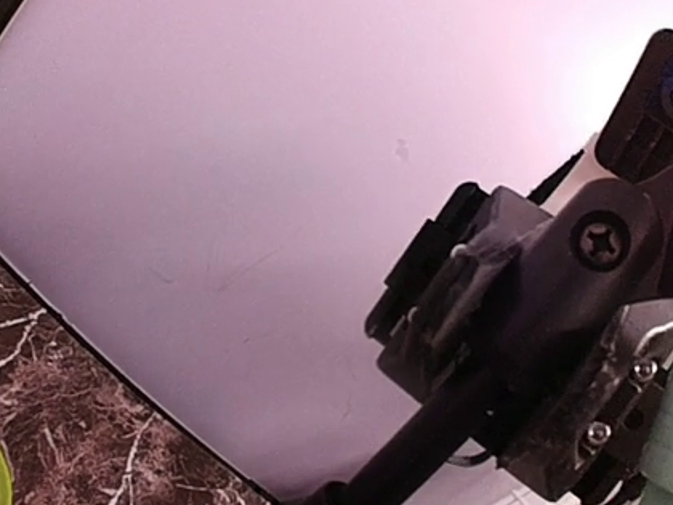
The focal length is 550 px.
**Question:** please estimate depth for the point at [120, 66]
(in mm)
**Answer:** Around 586 millimetres.

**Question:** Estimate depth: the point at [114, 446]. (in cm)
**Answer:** The camera is 49 centimetres from the point at [114, 446].

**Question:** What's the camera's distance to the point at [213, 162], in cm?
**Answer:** About 60 centimetres from the camera.

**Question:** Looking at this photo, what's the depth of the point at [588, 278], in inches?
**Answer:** It's 4 inches away.

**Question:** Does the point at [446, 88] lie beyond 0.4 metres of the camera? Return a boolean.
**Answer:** true

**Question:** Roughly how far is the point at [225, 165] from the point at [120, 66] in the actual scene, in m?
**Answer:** Looks like 0.18 metres.

